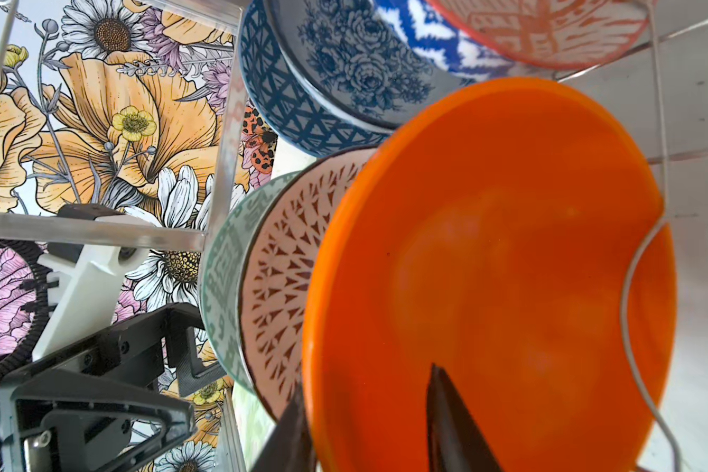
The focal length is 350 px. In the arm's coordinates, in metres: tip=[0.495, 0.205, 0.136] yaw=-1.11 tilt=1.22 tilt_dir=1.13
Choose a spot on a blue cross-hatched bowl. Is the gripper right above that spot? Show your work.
Blue cross-hatched bowl: at (304, 124)
Where the gripper would land: (395, 386)
Gap right in the picture ≈ -0.069 m
Gap up in the picture ≈ 0.109 m
Picture right, in the arm's axes = (cos(yaw), sin(yaw)) = (cos(-1.11), sin(-1.11)) = (0.445, -0.896)
Picture up, in the arm's axes = (-sin(yaw), cos(yaw)) = (0.896, 0.445)
Move = gap right × picture right + gap up × picture up = -0.069 × (0.445, -0.896) + 0.109 × (0.896, 0.445) = (0.067, 0.110) m
Goal = tip + move = (0.495, 0.205) + (0.067, 0.110) = (0.562, 0.315) m
Length of the move = √(0.067² + 0.110²) = 0.129 m
Lined up (within 0.02 m)? 0.129 ≥ 0.02, so no
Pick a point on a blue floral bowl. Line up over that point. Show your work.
Blue floral bowl: at (360, 71)
Where the gripper would land: (395, 386)
Gap right in the picture ≈ -0.055 m
Gap up in the picture ≈ 0.141 m
Picture right, in the arm's axes = (cos(yaw), sin(yaw)) = (cos(-1.11), sin(-1.11)) = (0.445, -0.896)
Picture up, in the arm's axes = (-sin(yaw), cos(yaw)) = (0.896, 0.445)
Move = gap right × picture right + gap up × picture up = -0.055 × (0.445, -0.896) + 0.141 × (0.896, 0.445) = (0.102, 0.112) m
Goal = tip + move = (0.495, 0.205) + (0.102, 0.112) = (0.597, 0.317) m
Length of the move = √(0.102² + 0.112²) = 0.151 m
Already lined up (within 0.02 m)? 0.151 ≥ 0.02, so no
